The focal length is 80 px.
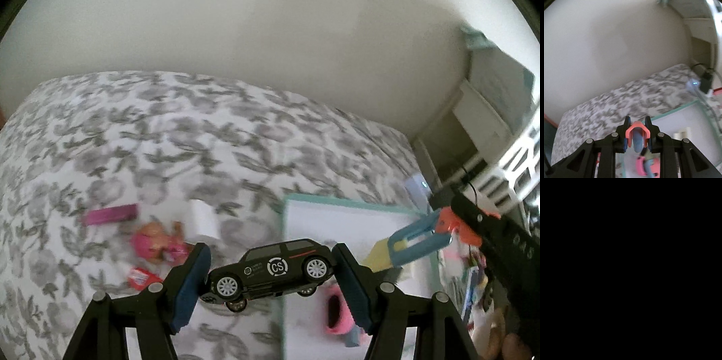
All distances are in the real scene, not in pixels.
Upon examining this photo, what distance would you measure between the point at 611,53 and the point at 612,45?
5.0 cm

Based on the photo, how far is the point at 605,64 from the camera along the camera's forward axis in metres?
0.485

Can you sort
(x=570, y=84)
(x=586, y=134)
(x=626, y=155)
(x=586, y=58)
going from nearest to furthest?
(x=626, y=155), (x=586, y=134), (x=586, y=58), (x=570, y=84)

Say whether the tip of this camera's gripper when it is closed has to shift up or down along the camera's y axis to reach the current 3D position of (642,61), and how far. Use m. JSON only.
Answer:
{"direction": "up", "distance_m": 0.209}

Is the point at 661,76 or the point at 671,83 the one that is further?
the point at 661,76

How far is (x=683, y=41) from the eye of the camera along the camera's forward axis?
0.391 metres

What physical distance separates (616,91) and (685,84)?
0.385 m

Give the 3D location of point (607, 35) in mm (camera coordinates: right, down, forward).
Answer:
(-142, -296, 382)

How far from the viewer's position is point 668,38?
39.2cm

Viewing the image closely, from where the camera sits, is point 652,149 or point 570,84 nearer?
point 652,149

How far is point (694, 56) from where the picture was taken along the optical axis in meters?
0.398

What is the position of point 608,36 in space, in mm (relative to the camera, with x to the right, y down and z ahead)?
(-134, -290, 387)

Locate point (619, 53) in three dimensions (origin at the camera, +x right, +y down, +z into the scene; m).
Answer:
(-0.081, -0.203, 0.453)

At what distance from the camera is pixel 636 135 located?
0.090m

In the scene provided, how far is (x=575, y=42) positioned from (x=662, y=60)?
557mm

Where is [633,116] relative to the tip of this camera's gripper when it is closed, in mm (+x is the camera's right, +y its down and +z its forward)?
(-5, 63, 202)

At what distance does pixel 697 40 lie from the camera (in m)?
0.306

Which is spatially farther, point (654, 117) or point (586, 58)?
point (586, 58)

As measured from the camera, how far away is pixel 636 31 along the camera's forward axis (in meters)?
0.377

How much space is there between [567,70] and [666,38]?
2.245 feet

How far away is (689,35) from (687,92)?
0.363 meters

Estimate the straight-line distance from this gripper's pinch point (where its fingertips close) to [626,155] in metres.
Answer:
0.196

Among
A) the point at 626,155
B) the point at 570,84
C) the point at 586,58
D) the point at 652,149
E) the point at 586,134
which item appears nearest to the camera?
the point at 652,149

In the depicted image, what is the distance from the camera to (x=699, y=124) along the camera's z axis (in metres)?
0.185

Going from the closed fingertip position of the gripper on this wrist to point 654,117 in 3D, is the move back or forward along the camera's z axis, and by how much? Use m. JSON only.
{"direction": "forward", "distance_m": 0.131}

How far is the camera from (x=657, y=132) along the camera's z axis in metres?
0.078

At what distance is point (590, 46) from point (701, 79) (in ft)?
1.826
